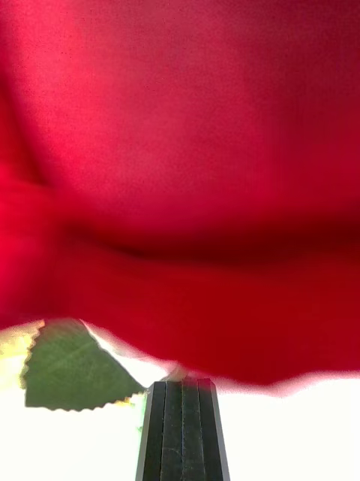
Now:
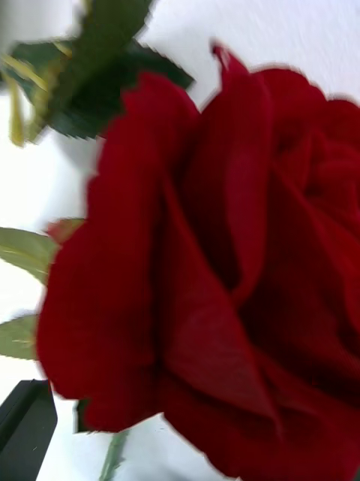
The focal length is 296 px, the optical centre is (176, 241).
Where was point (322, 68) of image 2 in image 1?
out of view
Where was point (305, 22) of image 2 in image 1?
out of view
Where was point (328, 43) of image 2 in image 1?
out of view
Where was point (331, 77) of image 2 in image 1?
out of view
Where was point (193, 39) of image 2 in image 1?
out of view
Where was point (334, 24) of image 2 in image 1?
out of view
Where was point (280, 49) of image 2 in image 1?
out of view
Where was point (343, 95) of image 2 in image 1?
out of view
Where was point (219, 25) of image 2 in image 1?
out of view
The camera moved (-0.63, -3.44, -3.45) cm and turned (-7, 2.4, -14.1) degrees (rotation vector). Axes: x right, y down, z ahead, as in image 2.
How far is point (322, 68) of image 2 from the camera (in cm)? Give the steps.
Match in image 1: out of view, so can't triangulate
Depth ≈ 8.0 cm
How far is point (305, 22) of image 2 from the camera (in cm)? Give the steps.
Match in image 1: out of view, so can't triangulate
Depth ≈ 7.7 cm
